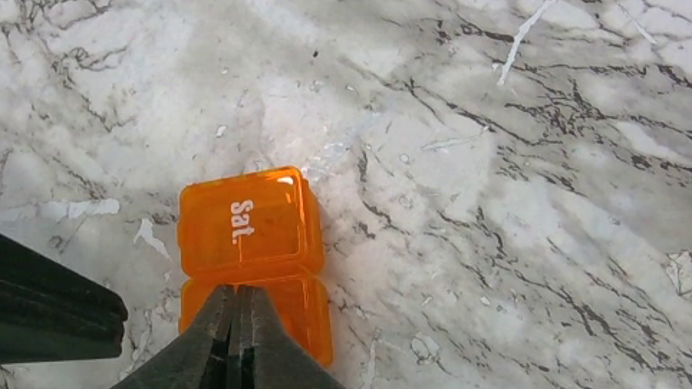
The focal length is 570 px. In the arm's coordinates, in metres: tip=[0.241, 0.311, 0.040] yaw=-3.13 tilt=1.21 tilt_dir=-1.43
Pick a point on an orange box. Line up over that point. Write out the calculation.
Orange box: pixel (250, 227)
Going straight down, the gripper lands at: (270, 312)
Gap right in the picture ~ 0.002 m
Gap up in the picture ~ 0.020 m
Picture right, in the arm's axes = (cos(yaw), sin(yaw)) = (cos(-3.13), sin(-3.13)) = (-1.000, -0.012)
Picture up, in the arm's axes = (-sin(yaw), cos(yaw)) = (0.012, -1.000)
Move = gap right * picture right + gap up * picture up = 0.002 * (-1.000, -0.012) + 0.020 * (0.012, -1.000) = (-0.002, -0.020) m
New position = tip + move = (0.241, 0.311) + (-0.002, -0.020) = (0.239, 0.291) m
Distance to move = sqrt((-0.002)**2 + (-0.020)**2) = 0.02010 m
Lined up before moving (within 0.02 m)? 0.02010 >= 0.02, so no
